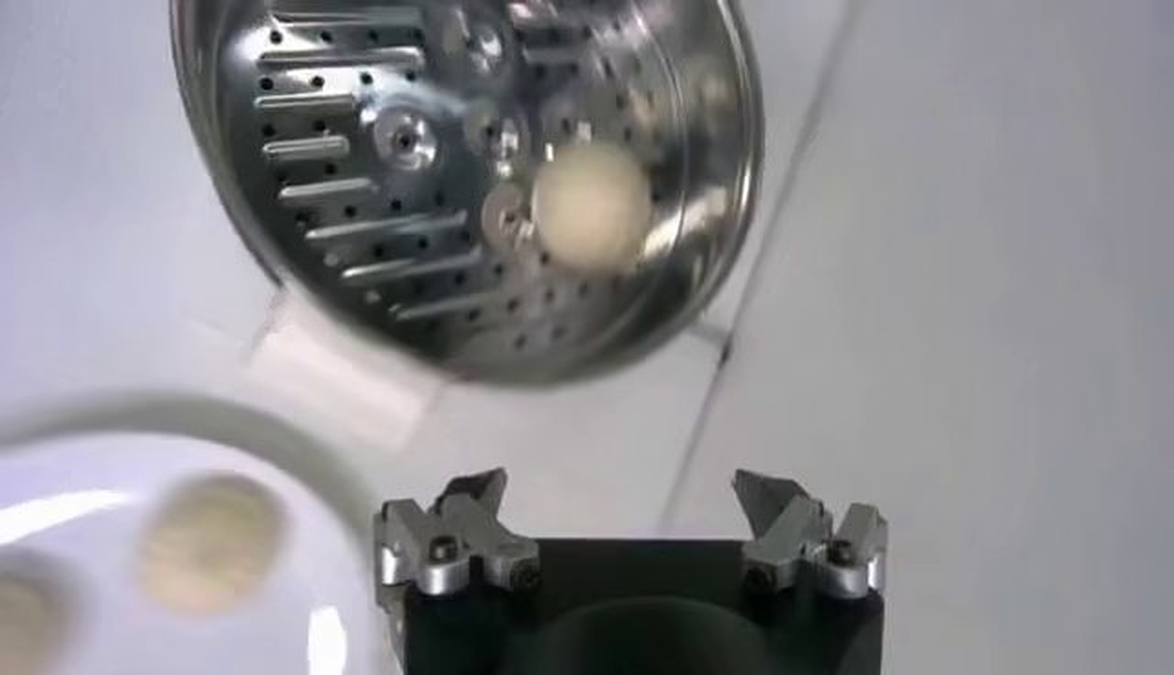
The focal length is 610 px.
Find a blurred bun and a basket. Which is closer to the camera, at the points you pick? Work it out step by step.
Blurred bun: at (211, 538), depth ≈ 40.5 cm
Basket: at (369, 167), depth ≈ 32.8 cm
Compare the depths: 32.8 < 40.5
Closer: basket
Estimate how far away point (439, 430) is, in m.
0.491
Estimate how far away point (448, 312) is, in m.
0.351
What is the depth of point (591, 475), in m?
0.557
